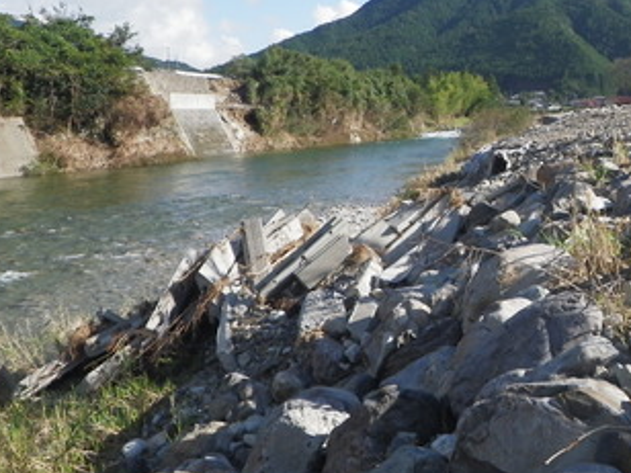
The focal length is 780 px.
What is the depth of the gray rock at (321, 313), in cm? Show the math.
Opposite edges: (318, 288), (318, 334)
True size ~ 27.0 cm
Apparent size = 334 - 288 = 46 px
Depth = focal length * true size / apparent size = 780 * 27.0 / 46 = 457.8 cm
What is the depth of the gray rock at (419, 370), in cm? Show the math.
Opposite edges: (382, 385), (454, 347)
True size ~ 32.6 cm
Apparent size = sqrt((454 - 382)**2 + (385 - 347)**2) = 81 px
Depth = focal length * true size / apparent size = 780 * 32.6 / 81 = 313.9 cm
